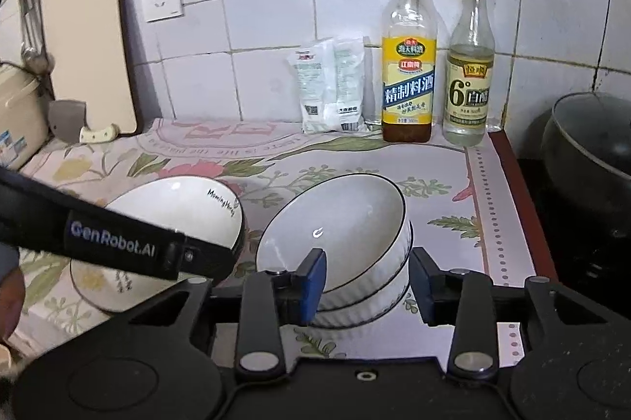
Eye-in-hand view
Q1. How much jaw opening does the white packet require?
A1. About 97 mm.

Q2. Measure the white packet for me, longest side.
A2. It measures roughly 141 mm.

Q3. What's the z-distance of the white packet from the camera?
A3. The white packet sits about 521 mm away.

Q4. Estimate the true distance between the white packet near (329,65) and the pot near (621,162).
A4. Just about 412 mm.

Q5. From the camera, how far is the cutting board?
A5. The camera is 512 mm from the cutting board.

